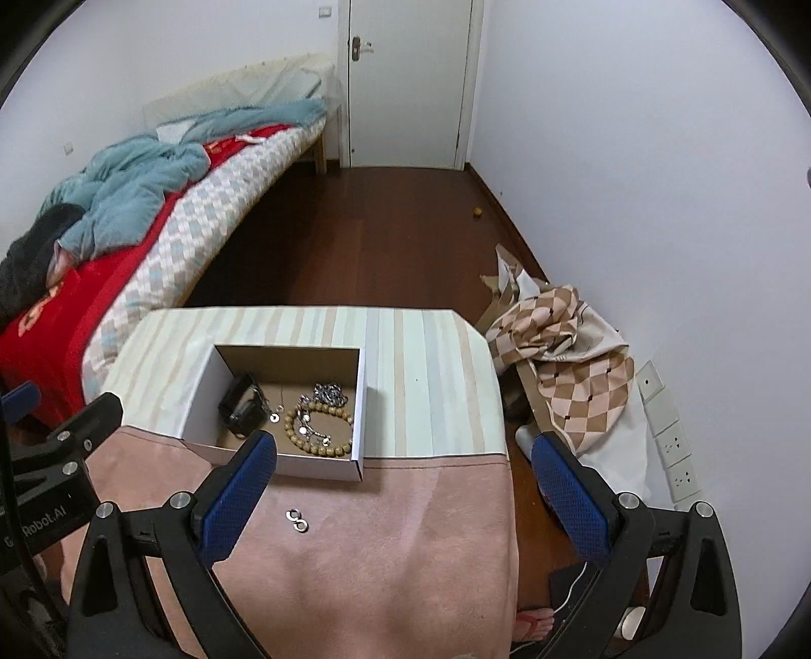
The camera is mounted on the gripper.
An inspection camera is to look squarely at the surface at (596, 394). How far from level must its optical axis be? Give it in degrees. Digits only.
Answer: 49
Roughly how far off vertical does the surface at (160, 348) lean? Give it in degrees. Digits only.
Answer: 90
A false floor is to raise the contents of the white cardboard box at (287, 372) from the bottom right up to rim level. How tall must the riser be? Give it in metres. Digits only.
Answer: 0.069
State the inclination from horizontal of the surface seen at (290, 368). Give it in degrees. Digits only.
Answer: 87
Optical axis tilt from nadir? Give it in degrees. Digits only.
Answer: 42
